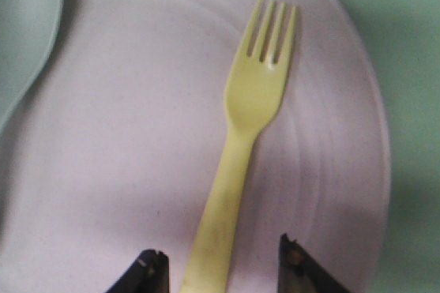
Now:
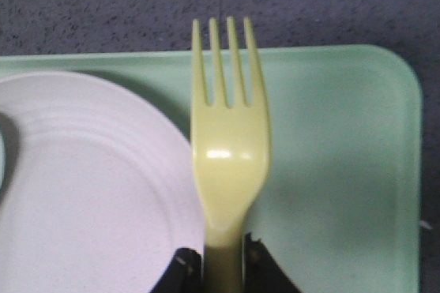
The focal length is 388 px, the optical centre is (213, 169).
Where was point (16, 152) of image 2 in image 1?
[74, 10]
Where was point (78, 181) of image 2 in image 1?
[162, 65]
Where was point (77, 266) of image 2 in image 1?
[149, 181]
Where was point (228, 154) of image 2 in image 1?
moved
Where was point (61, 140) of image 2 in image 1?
[142, 3]
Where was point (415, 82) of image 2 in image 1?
out of view
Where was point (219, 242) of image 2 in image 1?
moved
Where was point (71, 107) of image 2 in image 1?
out of view
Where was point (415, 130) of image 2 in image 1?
out of view
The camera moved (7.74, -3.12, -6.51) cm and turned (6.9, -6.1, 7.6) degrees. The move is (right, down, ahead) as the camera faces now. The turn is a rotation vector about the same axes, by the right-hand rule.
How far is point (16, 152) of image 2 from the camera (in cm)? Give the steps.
Same point in image 1: (74, 10)
Lens distortion: small
Corrected for the turn = (74, 10) rotated by (-6.9, 6.1, -7.6) degrees = (108, 82)
Parallax in x = 108 - 16 = 92 px
Pixels from centre = 108 - 213 = -105 px
Depth = (focal length * move right - pixels from centre * move ahead) / parallax = (388 * 7.74 - (-105) * (-6.51)) / 92 = (3003.12 - 683.55) / 92 = 2319.57 / 92 = 25.2 cm
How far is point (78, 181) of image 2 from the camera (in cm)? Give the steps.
Same point in image 1: (162, 65)
Lens distortion: small
Corrected for the turn = (162, 65) rotated by (-6.9, 6.1, -7.6) degrees = (194, 119)
Parallax in x = 194 - 78 = 116 px
Pixels from centre = 194 - 213 = -19 px
Depth = (focal length * move right - pixels from centre * move ahead) / parallax = (388 * 7.74 - (-19) * (-6.51)) / 116 = (3003.12 - 123.69) / 116 = 2879.43 / 116 = 24.8 cm
